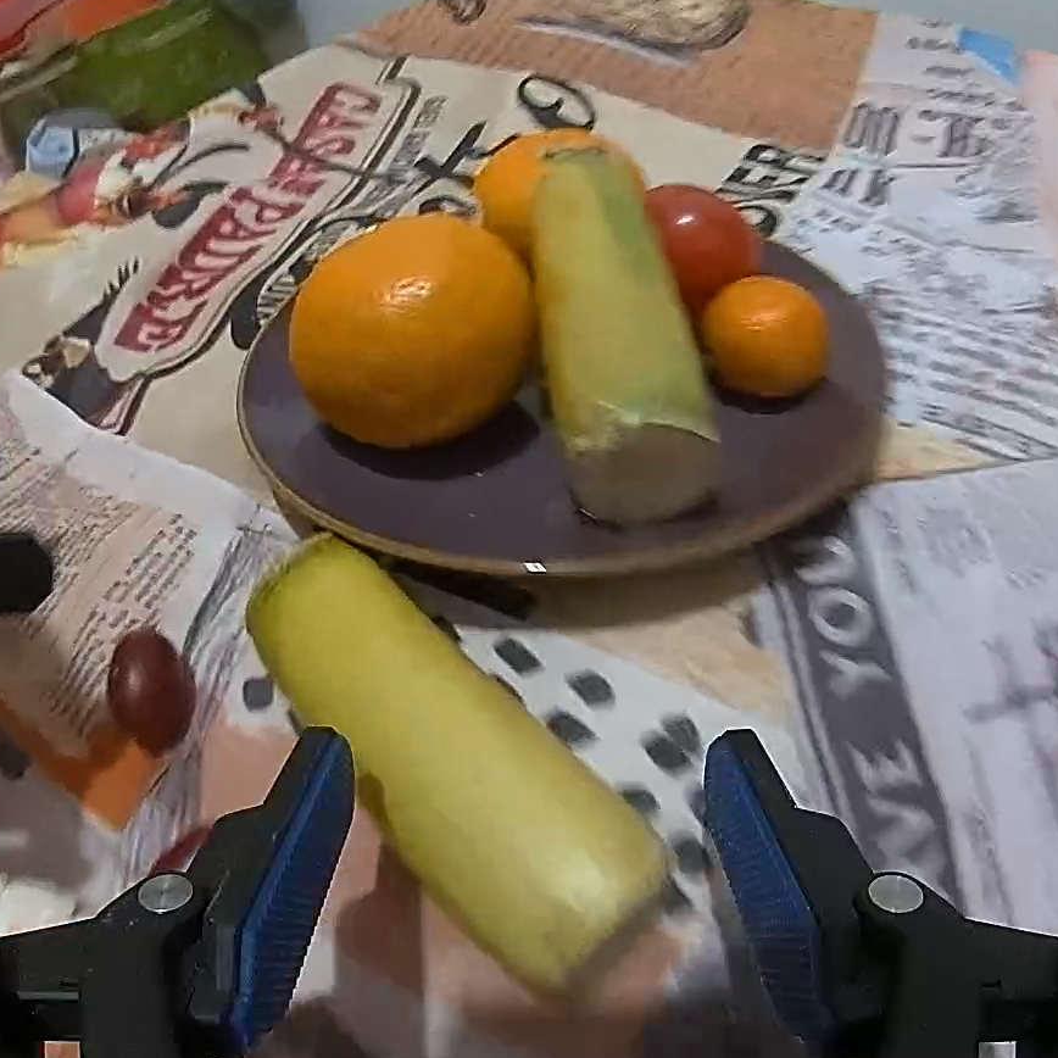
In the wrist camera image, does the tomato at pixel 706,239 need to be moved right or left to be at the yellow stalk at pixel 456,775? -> left
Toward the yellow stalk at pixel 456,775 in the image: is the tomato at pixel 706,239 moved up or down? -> down
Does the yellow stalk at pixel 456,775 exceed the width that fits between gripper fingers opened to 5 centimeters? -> No.
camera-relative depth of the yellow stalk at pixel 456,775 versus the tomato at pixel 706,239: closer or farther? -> closer
